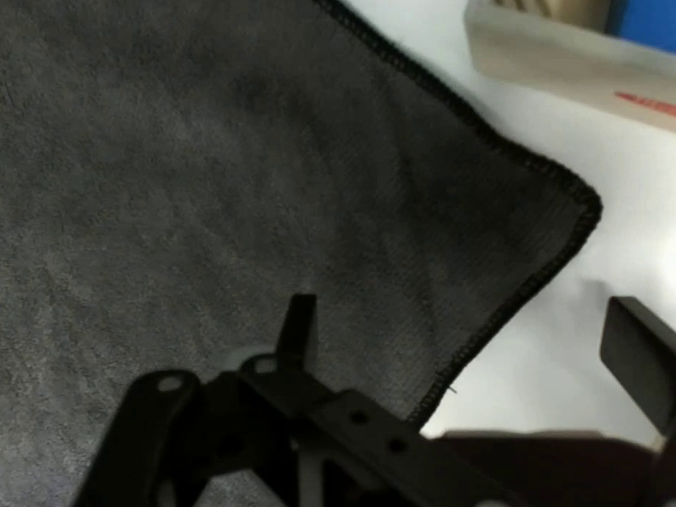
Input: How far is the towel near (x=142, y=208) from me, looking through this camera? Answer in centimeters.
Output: Roughly 21.7 cm.
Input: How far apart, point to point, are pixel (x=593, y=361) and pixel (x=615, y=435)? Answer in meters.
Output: Roughly 0.028 m.
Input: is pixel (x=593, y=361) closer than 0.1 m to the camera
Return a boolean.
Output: False
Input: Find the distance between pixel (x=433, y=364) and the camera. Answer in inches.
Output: Roughly 7.6 in.
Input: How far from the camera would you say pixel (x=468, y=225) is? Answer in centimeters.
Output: Roughly 18.3 cm.
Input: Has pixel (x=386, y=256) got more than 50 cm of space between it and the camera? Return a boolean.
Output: False
